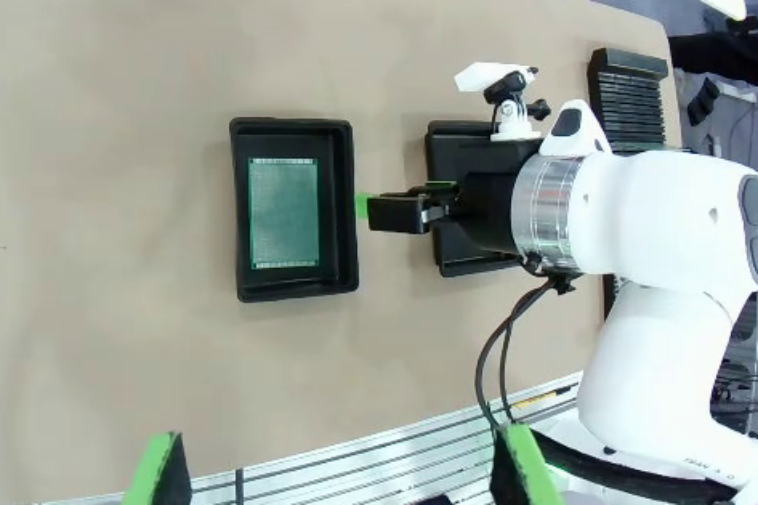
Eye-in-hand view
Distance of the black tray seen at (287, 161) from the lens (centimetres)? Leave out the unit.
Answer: 62.8
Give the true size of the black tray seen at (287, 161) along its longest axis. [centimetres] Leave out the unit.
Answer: 19.1
